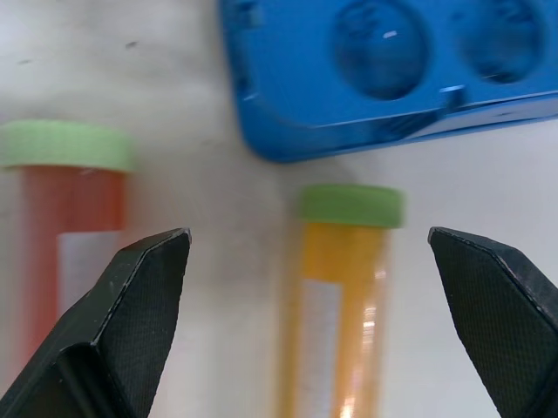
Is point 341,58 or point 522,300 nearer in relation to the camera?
point 522,300

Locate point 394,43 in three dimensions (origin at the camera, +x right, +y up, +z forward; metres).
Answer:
(0.036, 0.052, 0.105)

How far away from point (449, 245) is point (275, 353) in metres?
0.076

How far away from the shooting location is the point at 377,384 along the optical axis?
129 mm

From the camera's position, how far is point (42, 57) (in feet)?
0.396

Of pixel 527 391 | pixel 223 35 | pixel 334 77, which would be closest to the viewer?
pixel 527 391

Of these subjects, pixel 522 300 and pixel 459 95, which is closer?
pixel 522 300

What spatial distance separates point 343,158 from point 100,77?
9.7 centimetres

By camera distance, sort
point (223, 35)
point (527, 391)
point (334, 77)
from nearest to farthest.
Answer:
point (527, 391), point (334, 77), point (223, 35)

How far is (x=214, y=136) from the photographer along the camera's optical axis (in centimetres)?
13.0

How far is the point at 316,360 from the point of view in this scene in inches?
4.50

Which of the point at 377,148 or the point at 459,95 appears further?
the point at 377,148

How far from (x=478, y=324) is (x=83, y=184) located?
11.3 centimetres

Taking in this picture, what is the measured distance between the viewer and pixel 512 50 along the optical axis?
0.108 metres

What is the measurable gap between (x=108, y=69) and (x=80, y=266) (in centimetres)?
7.3

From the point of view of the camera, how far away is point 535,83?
10.7 centimetres

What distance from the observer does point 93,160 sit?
103mm

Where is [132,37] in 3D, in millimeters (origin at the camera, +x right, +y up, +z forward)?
(-56, 66, 127)

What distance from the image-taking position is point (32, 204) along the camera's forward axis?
0.101 metres

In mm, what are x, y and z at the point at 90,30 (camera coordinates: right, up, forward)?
(-71, 67, 124)

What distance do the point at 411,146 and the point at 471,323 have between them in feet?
0.271

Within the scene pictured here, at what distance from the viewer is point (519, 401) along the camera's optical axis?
0.064 metres

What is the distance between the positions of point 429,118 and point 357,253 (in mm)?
52
